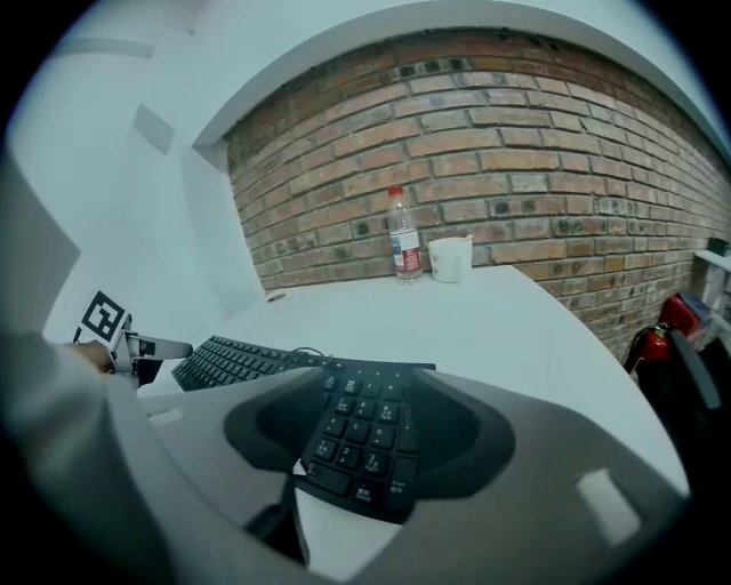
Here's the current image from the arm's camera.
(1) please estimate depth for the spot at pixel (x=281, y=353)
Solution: Measured from the camera, the spot at pixel (x=281, y=353) is 8.3 inches away.
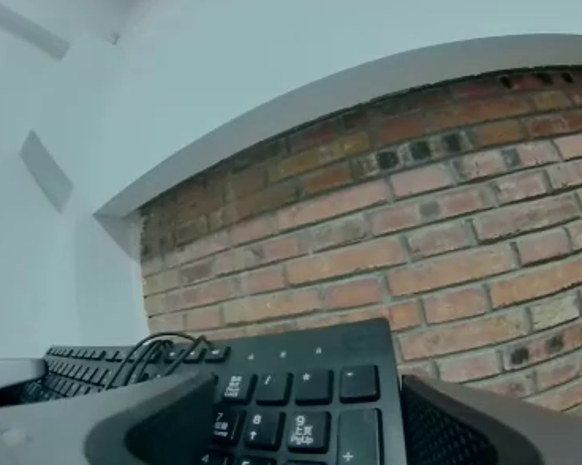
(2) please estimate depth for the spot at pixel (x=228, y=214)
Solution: Measured from the camera, the spot at pixel (x=228, y=214) is 22.1 inches away.
